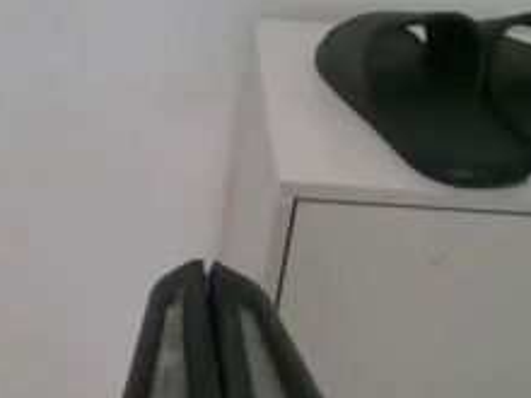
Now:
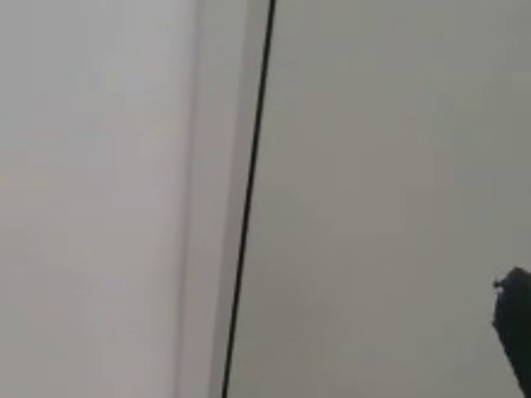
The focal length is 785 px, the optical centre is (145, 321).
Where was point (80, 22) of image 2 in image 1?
[127, 252]
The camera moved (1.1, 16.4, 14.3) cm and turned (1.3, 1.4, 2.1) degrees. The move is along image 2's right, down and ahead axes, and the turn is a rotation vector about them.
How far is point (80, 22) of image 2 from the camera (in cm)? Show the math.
Match in image 1: (127, 252)
Lens distortion: small
With the camera's turn undone = (127, 252) rotated by (-1.3, -1.4, -2.1) degrees = (106, 271)
Shift in y = 271 - 22 = 249 px
Pixels from centre = 271 - 321 = -50 px
Depth = (focal length * move down - pixels from centre * move ahead) / shift = (785 * 16.4 - (-50) * 14.3) / 249 = (12874 - (-715)) / 249 = 13589 / 249 = 54.6 cm
